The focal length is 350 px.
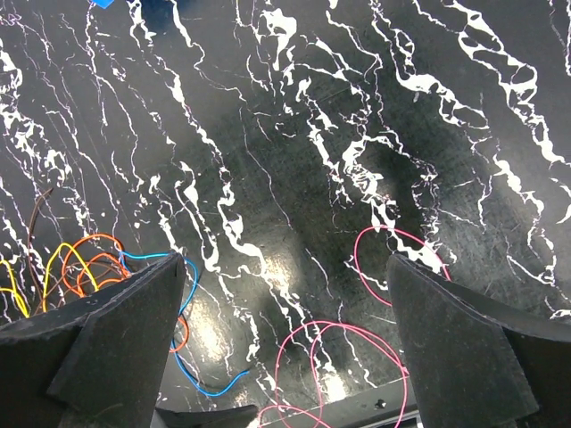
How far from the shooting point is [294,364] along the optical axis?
35.3 cm

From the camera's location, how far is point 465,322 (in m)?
0.084

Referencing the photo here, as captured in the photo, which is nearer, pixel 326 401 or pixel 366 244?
pixel 366 244

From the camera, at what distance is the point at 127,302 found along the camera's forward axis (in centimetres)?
9.6

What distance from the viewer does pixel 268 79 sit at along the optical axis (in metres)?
0.337

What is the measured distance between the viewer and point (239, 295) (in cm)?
36.4

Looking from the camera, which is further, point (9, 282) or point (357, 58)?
point (9, 282)

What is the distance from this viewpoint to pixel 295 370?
0.353 meters

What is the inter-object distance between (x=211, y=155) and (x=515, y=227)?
0.286 m

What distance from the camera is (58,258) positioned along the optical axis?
0.432 meters

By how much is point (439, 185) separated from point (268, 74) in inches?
7.49

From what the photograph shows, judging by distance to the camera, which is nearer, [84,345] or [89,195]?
[84,345]

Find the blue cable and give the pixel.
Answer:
(192, 379)

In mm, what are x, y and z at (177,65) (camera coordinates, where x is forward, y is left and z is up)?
(364, 117, 160)

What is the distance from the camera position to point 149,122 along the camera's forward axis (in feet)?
1.243

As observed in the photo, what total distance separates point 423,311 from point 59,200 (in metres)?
0.454

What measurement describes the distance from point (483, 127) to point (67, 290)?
485 mm

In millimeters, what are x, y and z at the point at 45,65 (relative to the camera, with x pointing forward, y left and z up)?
(415, 293, 183)
